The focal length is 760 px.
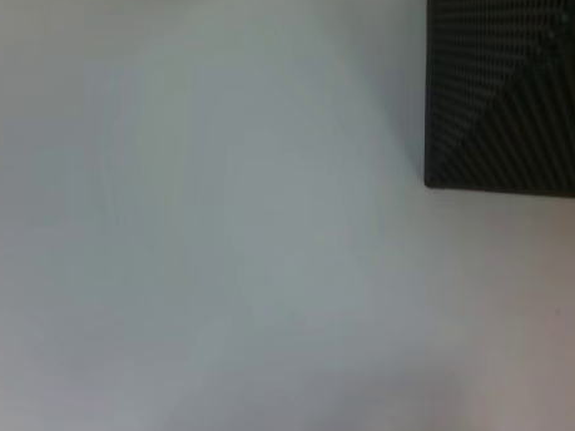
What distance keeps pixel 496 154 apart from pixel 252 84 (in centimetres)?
7.4

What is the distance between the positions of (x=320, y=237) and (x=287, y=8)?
7.3cm

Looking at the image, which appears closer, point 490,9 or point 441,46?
point 490,9

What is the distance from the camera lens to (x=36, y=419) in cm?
19.5

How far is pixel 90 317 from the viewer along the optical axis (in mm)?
203

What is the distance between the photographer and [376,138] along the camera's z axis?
224 mm

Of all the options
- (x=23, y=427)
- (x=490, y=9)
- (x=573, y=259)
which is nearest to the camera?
(x=490, y=9)

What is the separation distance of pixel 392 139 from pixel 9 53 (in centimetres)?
11.6

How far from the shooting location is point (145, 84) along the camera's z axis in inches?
8.74

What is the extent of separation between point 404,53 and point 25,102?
11.3 cm

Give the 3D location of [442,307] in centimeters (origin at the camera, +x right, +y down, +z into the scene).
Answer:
(4.3, 2.5, 21.2)

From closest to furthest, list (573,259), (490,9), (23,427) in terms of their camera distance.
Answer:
(490,9) < (23,427) < (573,259)

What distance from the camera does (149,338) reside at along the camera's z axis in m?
0.202

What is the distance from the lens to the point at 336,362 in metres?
0.205

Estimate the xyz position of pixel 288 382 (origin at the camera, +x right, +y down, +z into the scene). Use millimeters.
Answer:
(0, 44, 203)

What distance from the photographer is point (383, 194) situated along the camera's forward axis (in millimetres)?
219

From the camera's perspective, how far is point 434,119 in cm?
21.5

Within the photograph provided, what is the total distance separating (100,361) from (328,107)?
9.7cm

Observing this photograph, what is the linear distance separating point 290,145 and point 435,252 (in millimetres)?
51

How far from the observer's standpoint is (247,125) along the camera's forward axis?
0.221 m

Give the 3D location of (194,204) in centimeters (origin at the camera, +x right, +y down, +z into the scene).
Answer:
(-2.6, -0.3, 21.3)

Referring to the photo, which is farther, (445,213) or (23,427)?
(445,213)
